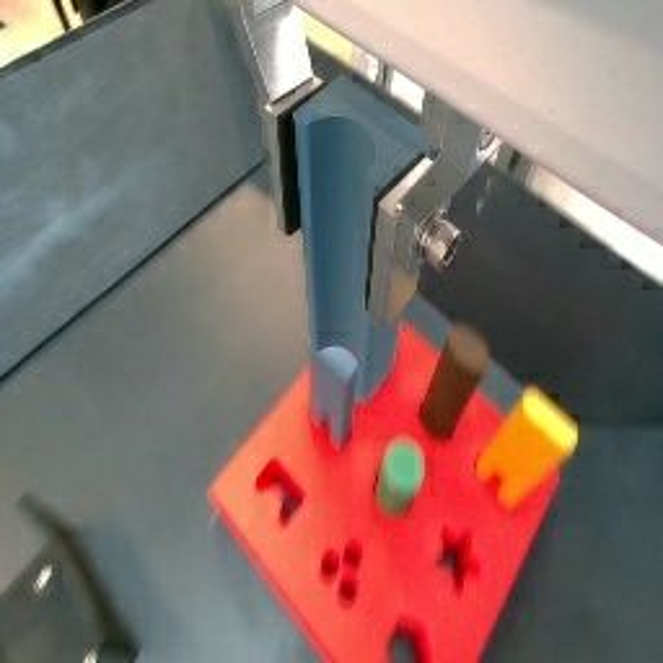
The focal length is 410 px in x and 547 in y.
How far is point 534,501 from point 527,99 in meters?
0.364

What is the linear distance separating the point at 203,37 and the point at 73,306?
1.064ft

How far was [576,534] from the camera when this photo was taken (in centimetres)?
39.4

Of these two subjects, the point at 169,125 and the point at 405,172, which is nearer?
the point at 405,172

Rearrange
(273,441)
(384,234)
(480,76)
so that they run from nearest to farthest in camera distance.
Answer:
(480,76), (384,234), (273,441)

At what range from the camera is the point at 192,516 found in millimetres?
397

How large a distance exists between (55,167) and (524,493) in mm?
562

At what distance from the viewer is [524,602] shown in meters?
0.363

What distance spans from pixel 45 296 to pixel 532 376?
56.8cm

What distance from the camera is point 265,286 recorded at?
519mm

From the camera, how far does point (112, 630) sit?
319 millimetres

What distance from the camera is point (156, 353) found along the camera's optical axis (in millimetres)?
474

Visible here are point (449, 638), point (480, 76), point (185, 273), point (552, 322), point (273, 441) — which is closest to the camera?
point (480, 76)

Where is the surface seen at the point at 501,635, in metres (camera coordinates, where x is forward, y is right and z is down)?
(0.349, 0.154, 0.200)

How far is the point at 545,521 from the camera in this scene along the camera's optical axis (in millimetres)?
398

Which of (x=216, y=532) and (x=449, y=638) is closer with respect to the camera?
(x=449, y=638)

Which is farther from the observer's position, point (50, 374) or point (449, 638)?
point (50, 374)

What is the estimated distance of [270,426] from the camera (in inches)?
15.19

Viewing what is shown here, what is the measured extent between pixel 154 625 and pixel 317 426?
0.644ft

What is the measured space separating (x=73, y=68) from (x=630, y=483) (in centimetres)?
71.6

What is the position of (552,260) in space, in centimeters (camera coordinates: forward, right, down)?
(39.6, 22.6, -5.3)

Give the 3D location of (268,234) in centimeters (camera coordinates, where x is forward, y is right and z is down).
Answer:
(55.7, -7.7, -10.0)

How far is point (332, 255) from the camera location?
0.167 metres
